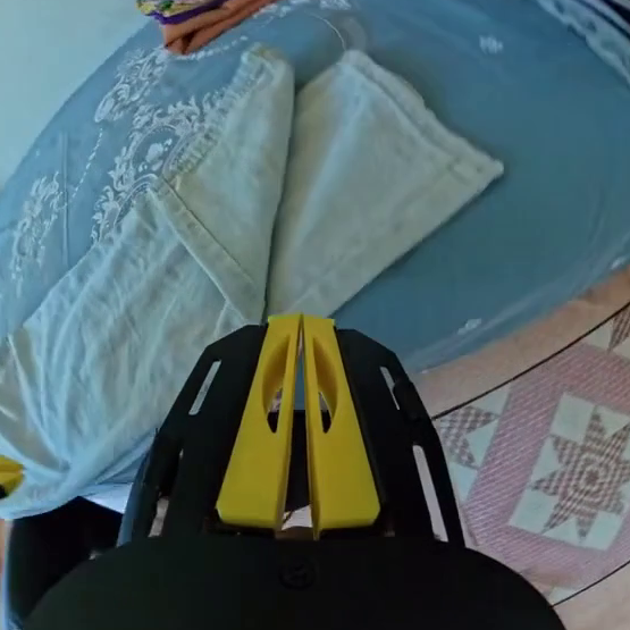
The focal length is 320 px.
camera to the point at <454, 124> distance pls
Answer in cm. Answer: The range from the camera to the point at <454, 124> is 31.8 cm.
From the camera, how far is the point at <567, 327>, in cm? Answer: From the viewpoint of this photo, the point at <567, 327> is 84.7 cm away.
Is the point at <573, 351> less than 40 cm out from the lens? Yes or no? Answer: No.
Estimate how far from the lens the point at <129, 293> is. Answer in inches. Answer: Relative to the camera, the point at <129, 293> sits at a depth of 17.5 in.
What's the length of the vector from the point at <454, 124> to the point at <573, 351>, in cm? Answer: Taking depth into account, the point at <454, 124> and the point at <573, 351> are 91.2 cm apart.
